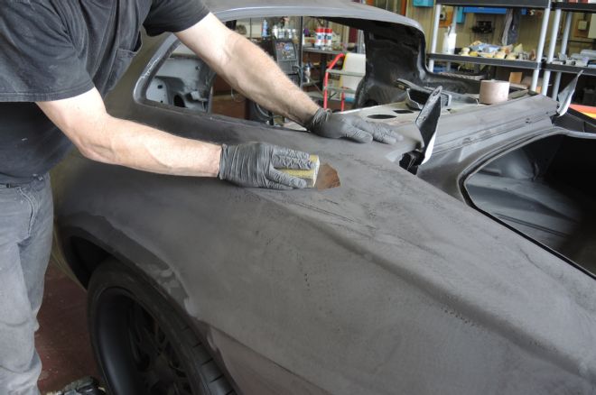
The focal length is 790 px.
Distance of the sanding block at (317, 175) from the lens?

62in.

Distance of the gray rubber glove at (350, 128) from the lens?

68in.

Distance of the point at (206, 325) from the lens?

58in.

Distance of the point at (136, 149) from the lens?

61in.

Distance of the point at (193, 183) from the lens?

63in.

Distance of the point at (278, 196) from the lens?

60in.

